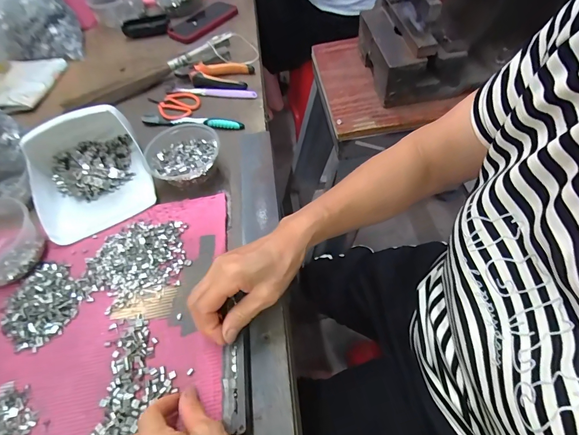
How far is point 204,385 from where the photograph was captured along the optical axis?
12.81 inches

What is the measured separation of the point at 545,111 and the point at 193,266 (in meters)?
0.367

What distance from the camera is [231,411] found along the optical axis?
0.293 metres

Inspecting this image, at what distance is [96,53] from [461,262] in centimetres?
86.1

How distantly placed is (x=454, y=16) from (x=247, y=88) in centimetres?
37.4

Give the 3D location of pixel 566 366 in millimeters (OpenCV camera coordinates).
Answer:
(172, 93, 205)

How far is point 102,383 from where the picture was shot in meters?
0.334

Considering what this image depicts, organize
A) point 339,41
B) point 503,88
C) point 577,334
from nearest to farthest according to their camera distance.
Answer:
1. point 577,334
2. point 503,88
3. point 339,41

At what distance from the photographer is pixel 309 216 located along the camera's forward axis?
0.345 m

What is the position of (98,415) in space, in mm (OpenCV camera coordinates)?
(-184, 191, 317)

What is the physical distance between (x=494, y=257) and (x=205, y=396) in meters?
0.292

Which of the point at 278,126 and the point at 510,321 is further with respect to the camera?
the point at 278,126

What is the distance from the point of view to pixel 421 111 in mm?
575

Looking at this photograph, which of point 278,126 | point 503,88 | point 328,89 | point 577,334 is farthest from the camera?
point 278,126

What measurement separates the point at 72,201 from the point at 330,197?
382 millimetres

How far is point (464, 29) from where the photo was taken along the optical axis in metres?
0.526

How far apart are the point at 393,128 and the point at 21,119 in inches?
27.89

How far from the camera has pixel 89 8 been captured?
2.573ft

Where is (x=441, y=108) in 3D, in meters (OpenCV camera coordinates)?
(0.268, -0.192, 0.581)

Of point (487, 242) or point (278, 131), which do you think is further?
point (278, 131)

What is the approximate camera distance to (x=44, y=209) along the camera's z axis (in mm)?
452

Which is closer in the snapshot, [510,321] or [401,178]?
[510,321]

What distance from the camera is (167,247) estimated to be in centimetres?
41.3
